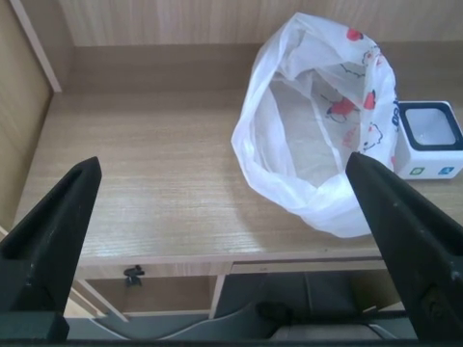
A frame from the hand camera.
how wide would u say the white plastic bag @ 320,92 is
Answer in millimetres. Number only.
214
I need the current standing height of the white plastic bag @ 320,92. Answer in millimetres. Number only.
135
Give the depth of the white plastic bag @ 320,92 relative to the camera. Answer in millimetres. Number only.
588
